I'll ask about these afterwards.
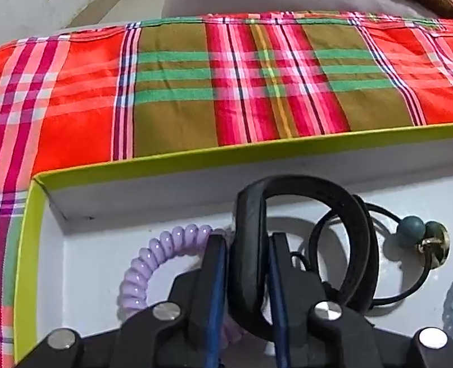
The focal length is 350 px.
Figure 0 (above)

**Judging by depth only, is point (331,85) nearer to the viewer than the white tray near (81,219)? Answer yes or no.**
no

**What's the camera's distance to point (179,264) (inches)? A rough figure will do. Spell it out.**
five inches

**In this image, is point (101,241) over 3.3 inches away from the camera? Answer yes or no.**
yes

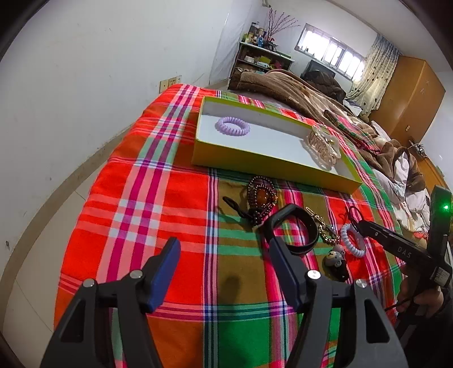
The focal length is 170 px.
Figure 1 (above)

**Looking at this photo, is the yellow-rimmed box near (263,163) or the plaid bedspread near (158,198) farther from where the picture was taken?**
the yellow-rimmed box

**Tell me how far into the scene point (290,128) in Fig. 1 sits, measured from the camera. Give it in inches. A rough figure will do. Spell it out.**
twelve inches

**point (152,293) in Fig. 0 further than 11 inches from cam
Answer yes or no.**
no

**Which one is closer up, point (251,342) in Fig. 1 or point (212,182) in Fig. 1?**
point (251,342) in Fig. 1

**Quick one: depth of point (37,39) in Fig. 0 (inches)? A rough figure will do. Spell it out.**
eight inches

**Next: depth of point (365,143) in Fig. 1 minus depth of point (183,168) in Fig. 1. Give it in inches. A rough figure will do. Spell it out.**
sixteen inches

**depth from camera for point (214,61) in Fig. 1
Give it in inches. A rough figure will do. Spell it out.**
fifty-four inches

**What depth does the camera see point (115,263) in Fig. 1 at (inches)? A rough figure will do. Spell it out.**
four inches

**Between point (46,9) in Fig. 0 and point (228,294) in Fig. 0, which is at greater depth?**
point (46,9) in Fig. 0

